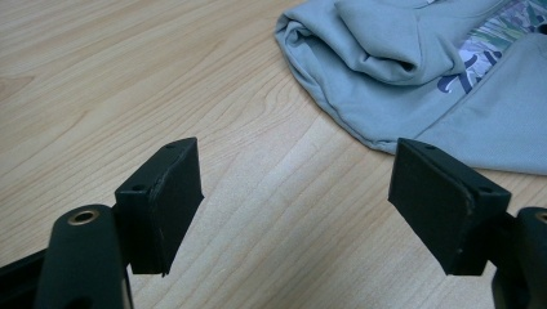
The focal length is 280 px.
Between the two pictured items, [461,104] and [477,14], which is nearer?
[461,104]

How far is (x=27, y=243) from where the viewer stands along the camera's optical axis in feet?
0.476

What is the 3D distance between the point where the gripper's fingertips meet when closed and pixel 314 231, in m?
0.050

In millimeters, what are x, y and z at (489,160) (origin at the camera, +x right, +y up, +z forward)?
(123, -3, 159)

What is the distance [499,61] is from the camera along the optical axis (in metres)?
0.197

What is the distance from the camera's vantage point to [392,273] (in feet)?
0.429

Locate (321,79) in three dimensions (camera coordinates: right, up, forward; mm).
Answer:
(31, 50, 183)

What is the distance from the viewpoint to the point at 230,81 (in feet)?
0.657

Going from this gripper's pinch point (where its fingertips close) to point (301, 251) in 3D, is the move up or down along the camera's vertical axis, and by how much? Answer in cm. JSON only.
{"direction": "down", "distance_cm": 4.6}

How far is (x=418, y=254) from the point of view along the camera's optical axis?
0.442ft

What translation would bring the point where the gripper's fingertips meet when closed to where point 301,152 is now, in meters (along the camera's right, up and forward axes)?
(0.007, 0.003, 0.056)

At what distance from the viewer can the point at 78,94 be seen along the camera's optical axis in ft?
0.653

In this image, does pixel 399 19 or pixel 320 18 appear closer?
pixel 399 19

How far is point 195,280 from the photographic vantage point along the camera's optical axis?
133mm

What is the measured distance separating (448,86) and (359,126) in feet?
0.245

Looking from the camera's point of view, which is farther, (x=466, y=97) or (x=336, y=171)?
(x=466, y=97)

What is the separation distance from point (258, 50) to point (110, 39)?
0.413 ft

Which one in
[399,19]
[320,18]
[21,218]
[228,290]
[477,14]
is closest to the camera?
[228,290]

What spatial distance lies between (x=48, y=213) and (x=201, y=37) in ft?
0.530

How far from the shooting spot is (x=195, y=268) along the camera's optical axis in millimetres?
135

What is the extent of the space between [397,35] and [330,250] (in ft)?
0.441

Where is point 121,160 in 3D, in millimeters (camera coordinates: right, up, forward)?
(-92, -3, 169)

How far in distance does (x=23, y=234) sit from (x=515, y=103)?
0.299m

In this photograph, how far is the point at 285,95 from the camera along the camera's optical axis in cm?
19.1

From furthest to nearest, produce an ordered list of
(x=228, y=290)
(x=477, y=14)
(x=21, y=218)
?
(x=477, y=14)
(x=21, y=218)
(x=228, y=290)

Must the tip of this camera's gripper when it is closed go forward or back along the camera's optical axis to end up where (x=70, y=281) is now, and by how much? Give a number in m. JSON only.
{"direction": "back", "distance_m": 0.061}

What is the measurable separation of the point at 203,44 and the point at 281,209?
152mm
